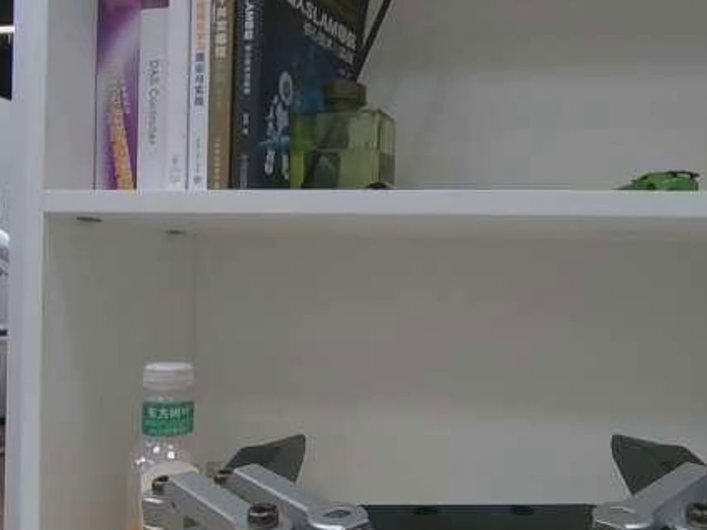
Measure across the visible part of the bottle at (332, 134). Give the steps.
True size ≈ 9.5 cm
Opposite edges: (290, 134), (394, 134)
Size in the image = 394 - 290 = 104 px
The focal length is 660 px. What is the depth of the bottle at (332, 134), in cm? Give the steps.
Depth = focal length * true size / size in the image = 660 * 9.5 / 104 = 60.3 cm
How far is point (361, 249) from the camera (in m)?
0.723
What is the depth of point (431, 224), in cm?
55.2
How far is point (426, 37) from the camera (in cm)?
71.3
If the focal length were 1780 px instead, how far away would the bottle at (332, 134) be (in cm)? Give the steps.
Depth = focal length * true size / size in the image = 1780 * 9.5 / 104 = 162.6 cm
